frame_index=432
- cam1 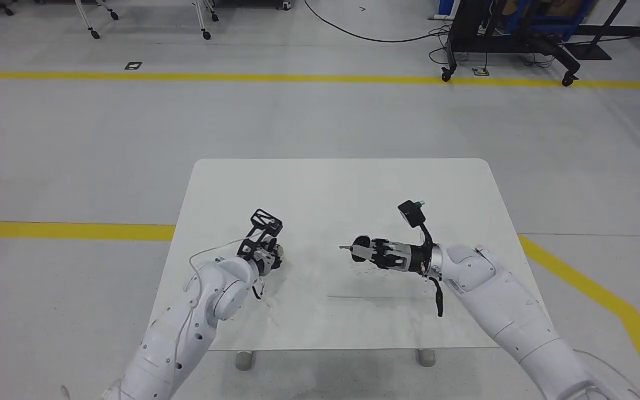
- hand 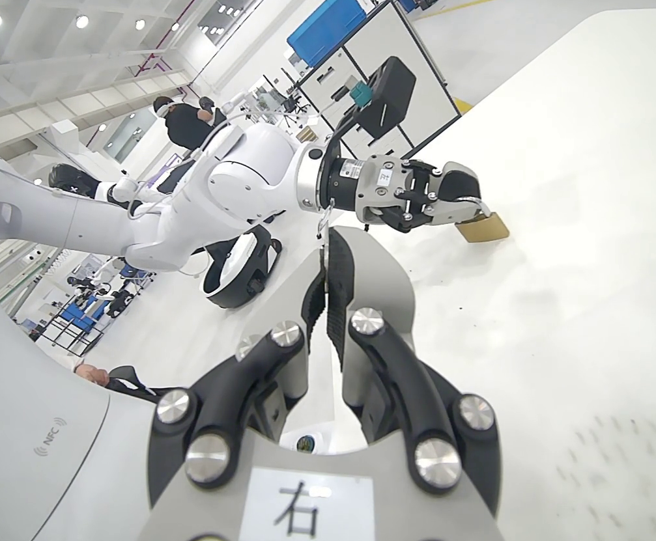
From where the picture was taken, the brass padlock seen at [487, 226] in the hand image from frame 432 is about 324 mm away.
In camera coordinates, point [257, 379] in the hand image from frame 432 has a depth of 79 mm.
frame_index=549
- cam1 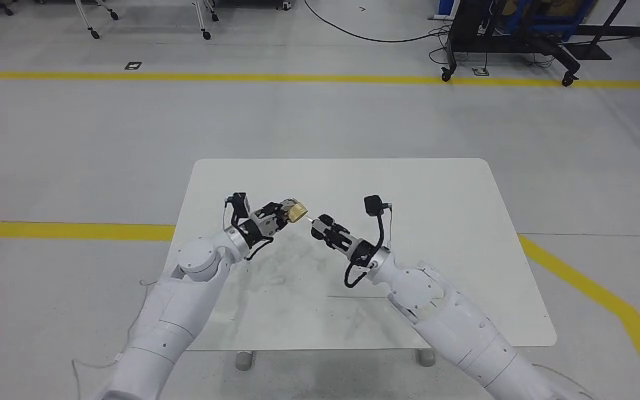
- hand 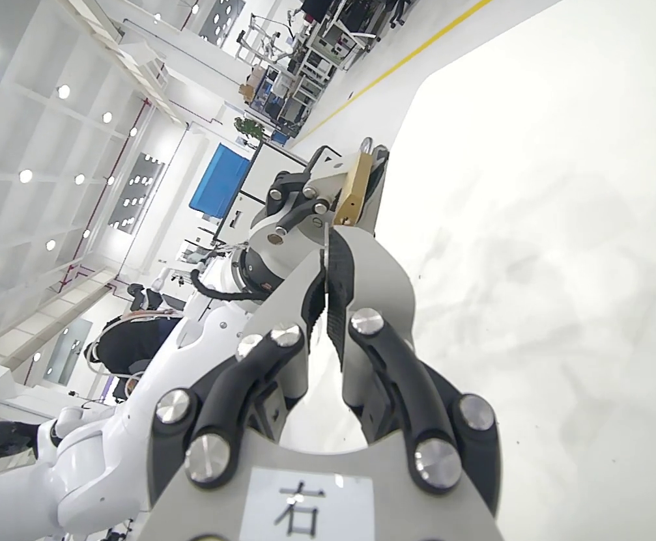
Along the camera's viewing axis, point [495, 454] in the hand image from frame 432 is 66 mm out.
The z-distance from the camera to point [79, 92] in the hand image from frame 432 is 4380 mm.
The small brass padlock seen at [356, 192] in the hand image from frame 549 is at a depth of 159 mm.
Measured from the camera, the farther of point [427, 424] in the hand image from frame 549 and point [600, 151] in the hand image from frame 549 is point [600, 151] in the hand image from frame 549.
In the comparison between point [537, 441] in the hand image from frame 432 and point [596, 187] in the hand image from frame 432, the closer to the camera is point [537, 441] in the hand image from frame 432.
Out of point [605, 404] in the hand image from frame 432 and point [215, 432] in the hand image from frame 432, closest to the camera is point [215, 432] in the hand image from frame 432.
